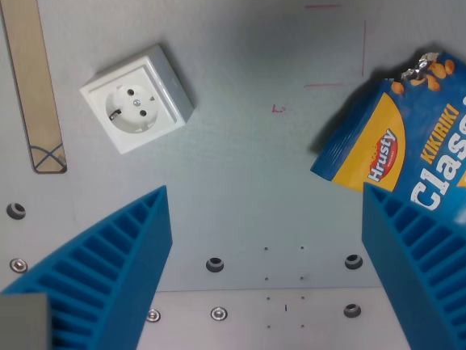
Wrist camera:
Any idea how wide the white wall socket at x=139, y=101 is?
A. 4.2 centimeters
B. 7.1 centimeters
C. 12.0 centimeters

B.

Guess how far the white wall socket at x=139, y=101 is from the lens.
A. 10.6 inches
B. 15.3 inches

B.

